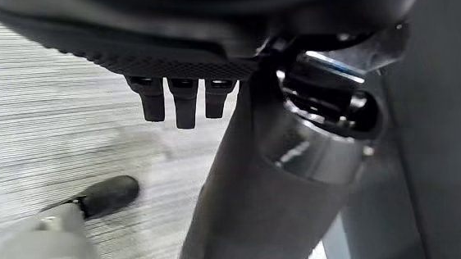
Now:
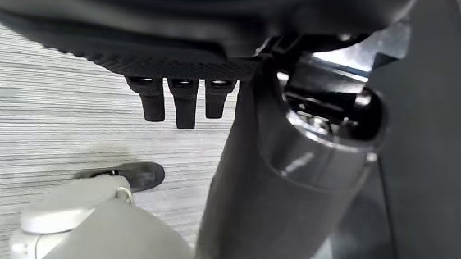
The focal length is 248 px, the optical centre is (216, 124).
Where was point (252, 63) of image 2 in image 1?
on the gripper
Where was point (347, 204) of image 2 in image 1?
on the gripper
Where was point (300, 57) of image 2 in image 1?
on the gripper
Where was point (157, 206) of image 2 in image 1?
[162, 233]
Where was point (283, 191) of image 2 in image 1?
on the gripper
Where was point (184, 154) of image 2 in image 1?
[182, 172]
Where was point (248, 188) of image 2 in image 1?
on the gripper
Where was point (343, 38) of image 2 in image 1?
on the gripper
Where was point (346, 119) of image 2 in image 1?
on the gripper
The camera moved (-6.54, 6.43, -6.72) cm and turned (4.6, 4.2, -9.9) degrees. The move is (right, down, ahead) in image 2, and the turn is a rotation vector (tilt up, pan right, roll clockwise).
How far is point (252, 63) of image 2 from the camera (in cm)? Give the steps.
Same point in image 1: it moves with the camera, so can't triangulate
Depth ≈ 7.6 cm
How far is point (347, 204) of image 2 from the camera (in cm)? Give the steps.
Same point in image 1: it moves with the camera, so can't triangulate
Depth ≈ 7.0 cm
